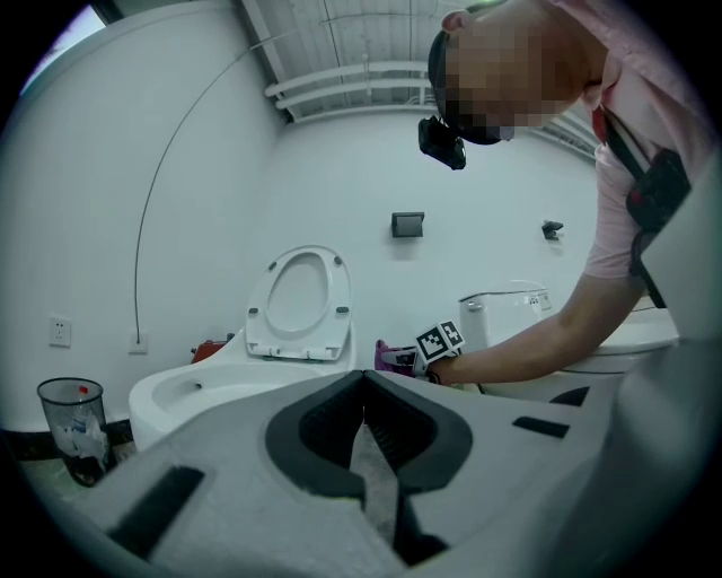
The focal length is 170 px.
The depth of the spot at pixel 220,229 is 83.8 centimeters.
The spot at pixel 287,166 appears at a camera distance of 123.9 centimeters.
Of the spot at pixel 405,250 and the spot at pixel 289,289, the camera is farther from the spot at pixel 405,250.
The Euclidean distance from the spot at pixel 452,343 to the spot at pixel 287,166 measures 170.7 centimeters.
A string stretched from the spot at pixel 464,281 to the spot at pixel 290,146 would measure 191.1 centimeters.
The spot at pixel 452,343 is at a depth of 30.2 centimeters.
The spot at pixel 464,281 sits 86.4 centimeters from the camera.
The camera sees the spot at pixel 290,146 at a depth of 132.2 centimeters.
